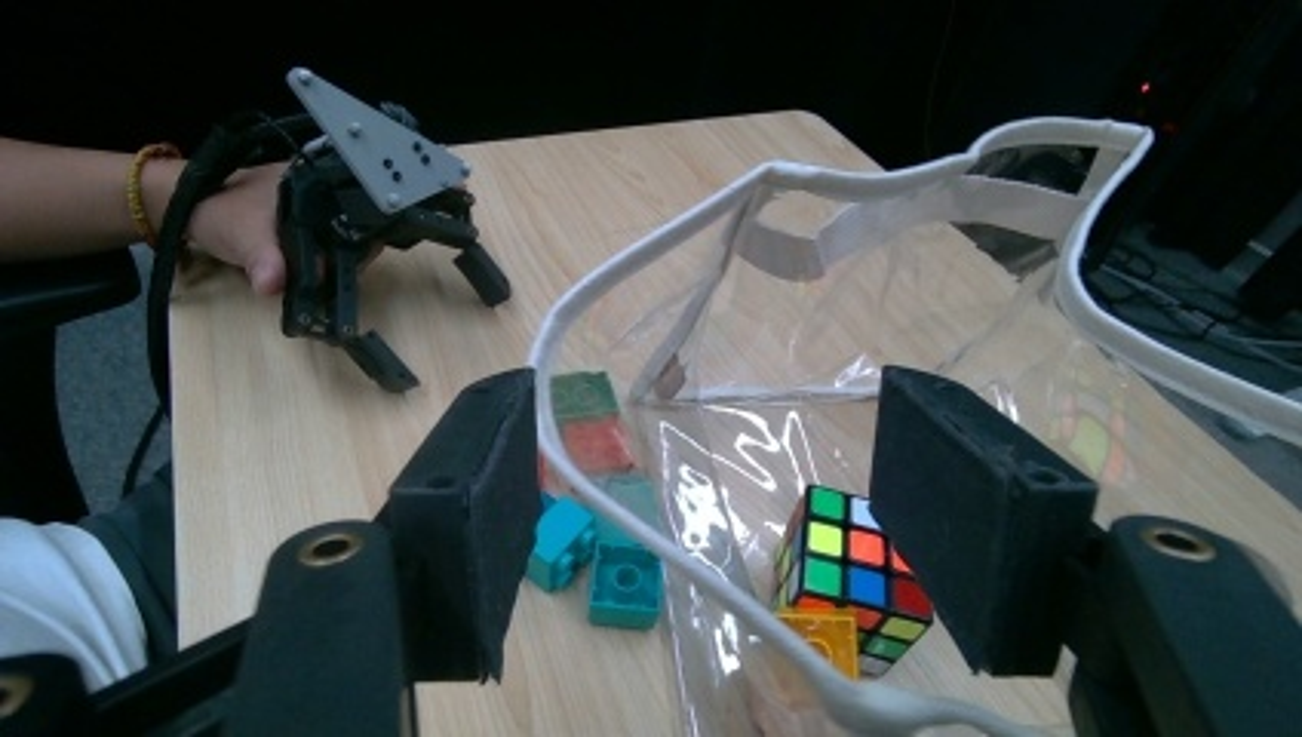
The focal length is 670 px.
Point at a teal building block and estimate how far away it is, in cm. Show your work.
Position in the image: (624, 575)
Edge pixels: (626, 548), (626, 627)
Size in the image = 627 - 548 = 79 px
Physical size ~ 3.5 cm
Depth = focal length * physical size / size in the image = 670 * 3.5 / 79 = 29.7 cm
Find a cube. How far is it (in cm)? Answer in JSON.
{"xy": [839, 569], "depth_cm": 28.0}
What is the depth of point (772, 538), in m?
0.35
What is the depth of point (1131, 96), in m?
1.60
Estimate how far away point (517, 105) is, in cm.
119.4
